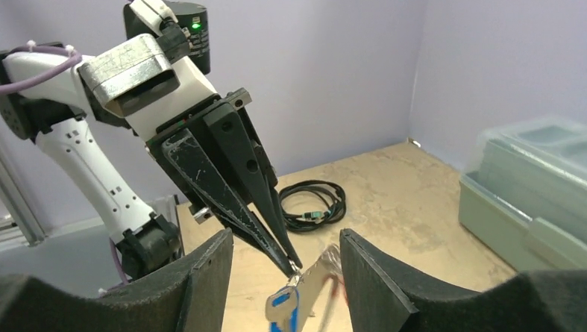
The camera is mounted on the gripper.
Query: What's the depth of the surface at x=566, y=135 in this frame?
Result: ~0.575 m
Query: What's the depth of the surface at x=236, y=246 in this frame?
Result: ~0.672 m
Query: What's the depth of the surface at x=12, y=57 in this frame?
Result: ~0.400 m
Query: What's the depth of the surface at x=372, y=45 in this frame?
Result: ~0.861 m
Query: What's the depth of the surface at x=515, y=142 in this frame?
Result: ~0.544 m
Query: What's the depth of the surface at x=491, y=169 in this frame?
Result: ~0.585 m
